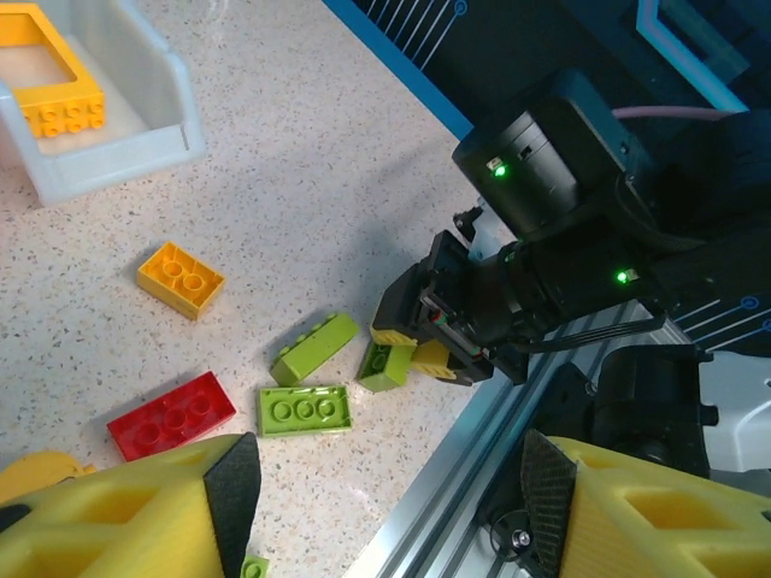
How far must I push the gripper forward so the fingertips line up with the red brick at (171, 417)?
A: 7.8 centimeters
B: 4.3 centimeters
C: 14.1 centimeters
C

Figure out whether the red brick at (171, 417) lies left or right of the hand.
A: left
B: right
A

Along the approach direction, how far must the gripper still advance to reach the green brick at (386, 364)?
A: 21.6 centimeters
B: 39.7 centimeters
A

If I wanted my jaws lined up with the orange brick at (181, 279), how far would I slide sideways?
A: right 14.5 centimeters
B: left 14.5 centimeters
B

The orange brick at (181, 279): how far in front of the fingers, along the direction the hand points?
A: 21.7 centimeters
B: 61.1 centimeters
C: 36.4 centimeters
D: 13.0 centimeters
A

